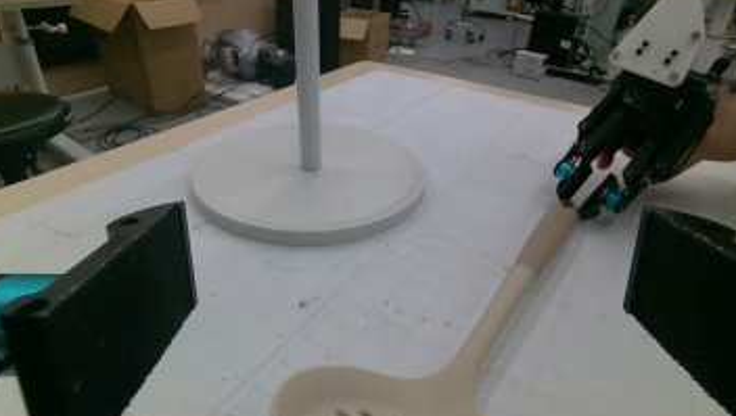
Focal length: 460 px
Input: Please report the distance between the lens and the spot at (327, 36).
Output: I'd say 70.0 in.
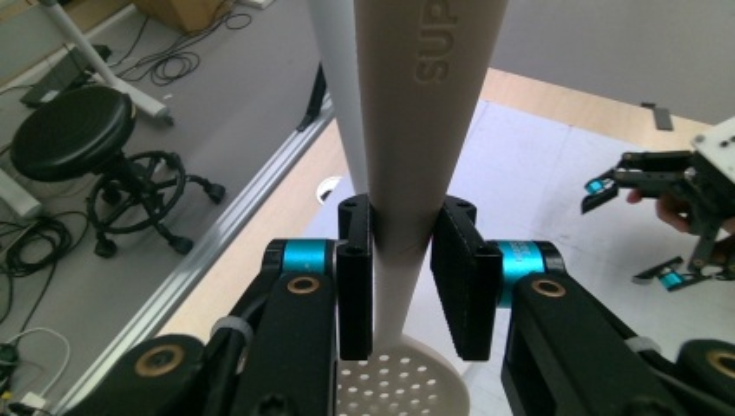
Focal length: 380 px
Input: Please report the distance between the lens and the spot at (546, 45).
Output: I'd say 60.5 in.
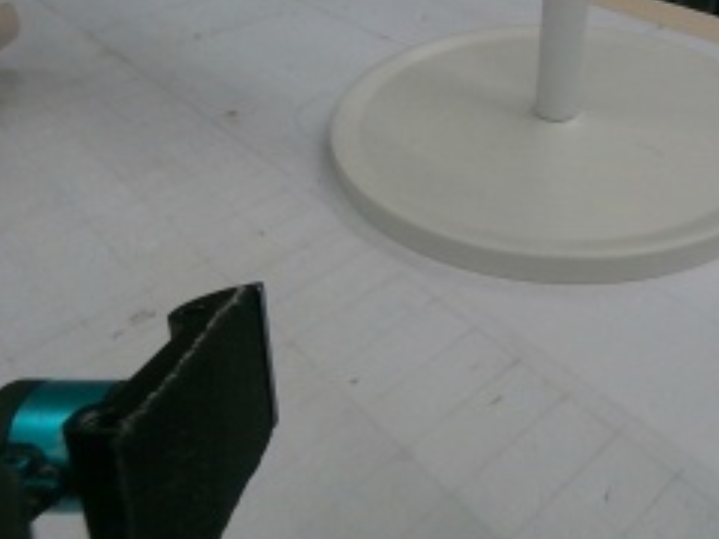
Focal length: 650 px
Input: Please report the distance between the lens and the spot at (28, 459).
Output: I'd say 2.9 in.
